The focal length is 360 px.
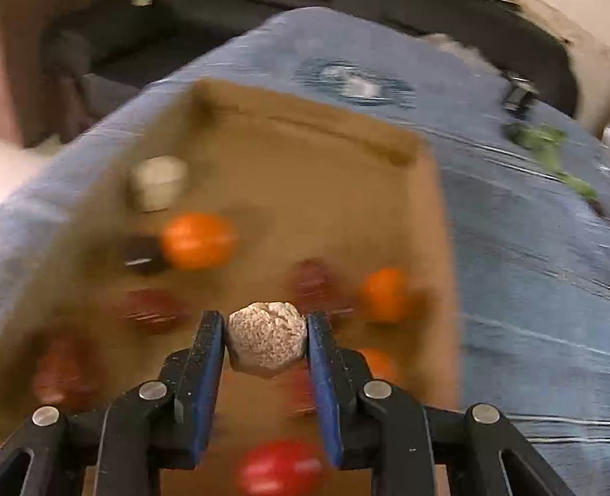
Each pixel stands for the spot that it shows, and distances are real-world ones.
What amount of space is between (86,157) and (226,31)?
4.064 feet

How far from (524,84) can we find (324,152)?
0.434 m

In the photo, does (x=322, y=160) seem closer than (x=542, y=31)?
Yes

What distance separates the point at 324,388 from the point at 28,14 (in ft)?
4.805

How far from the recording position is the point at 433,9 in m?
1.052

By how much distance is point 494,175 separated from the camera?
33.6cm

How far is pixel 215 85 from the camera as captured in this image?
0.275 m

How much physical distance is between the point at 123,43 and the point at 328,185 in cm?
123.0

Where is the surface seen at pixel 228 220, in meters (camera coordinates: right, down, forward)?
(-0.049, -0.017, 0.227)

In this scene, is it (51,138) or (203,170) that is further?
(51,138)

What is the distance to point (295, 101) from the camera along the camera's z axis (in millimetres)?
282

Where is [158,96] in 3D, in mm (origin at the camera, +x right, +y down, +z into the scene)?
(-136, -143, 299)

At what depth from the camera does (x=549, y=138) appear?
0.461m

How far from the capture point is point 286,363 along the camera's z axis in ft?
0.356

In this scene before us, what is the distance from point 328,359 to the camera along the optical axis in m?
0.092

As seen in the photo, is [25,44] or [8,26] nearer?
[8,26]

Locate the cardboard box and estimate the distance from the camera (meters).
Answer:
(434, 243), 0.224 meters

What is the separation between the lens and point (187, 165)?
0.251 meters

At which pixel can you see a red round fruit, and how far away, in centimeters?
[280,472], 12.2 centimeters
